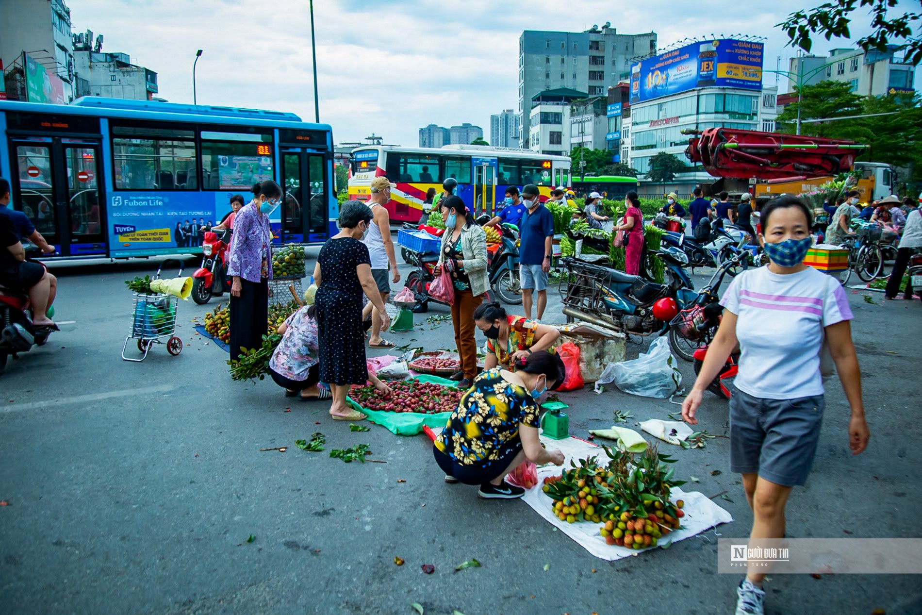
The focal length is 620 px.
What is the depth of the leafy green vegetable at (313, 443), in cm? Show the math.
Edges: (295, 440), (325, 442)
Physical size ≈ 22.4 cm
Apparent size = √((325 − 295)² + (442 − 440)²) = 30 px
Distance from the camera = focal length × physical size / apparent size = 620 × 22.4 / 30 = 462.9 cm
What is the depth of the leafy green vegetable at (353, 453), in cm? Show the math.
Edges: (329, 456), (369, 448)
Physical size ≈ 29.4 cm
Apparent size = √((369 − 329)² + (456 − 448)²) = 41 px
Distance from the camera = focal length × physical size / apparent size = 620 × 29.4 / 41 = 444.6 cm
